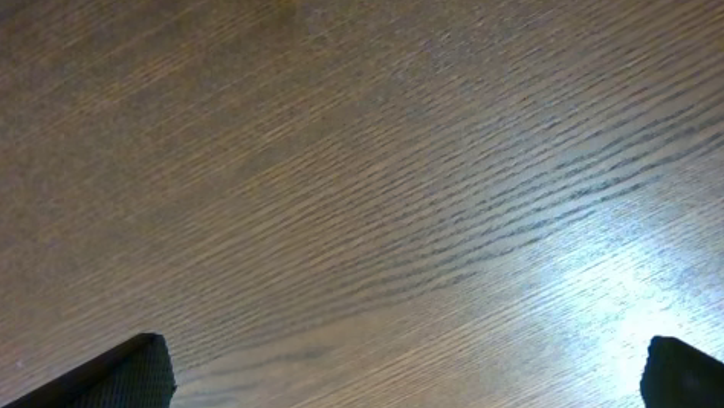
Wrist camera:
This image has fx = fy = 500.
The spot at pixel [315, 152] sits 19.8cm from the camera.
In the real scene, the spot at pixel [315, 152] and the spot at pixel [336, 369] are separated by 10.3cm, point to point.
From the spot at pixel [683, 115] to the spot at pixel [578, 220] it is 6.1cm.
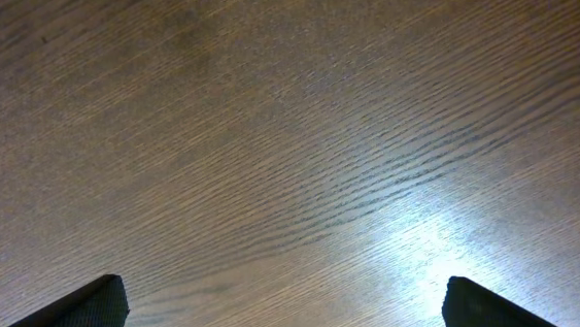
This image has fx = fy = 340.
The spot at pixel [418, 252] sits 22.9cm from the camera.
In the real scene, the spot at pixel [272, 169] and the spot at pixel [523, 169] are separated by 16.5cm, point to point.
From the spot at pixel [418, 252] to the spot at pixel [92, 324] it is 20.5cm.
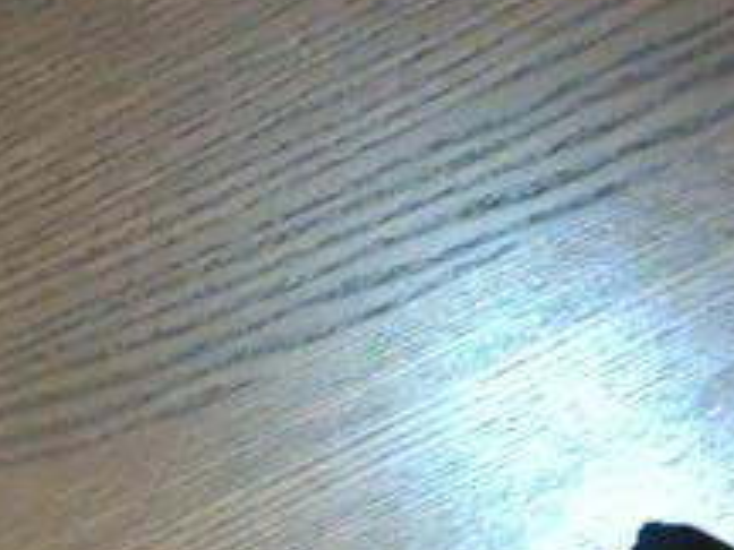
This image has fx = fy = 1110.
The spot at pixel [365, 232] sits 21.8cm from the camera.
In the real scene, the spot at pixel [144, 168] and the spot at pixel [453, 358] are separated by 7.6cm, point to point.
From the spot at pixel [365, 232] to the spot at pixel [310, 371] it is 3.0cm.
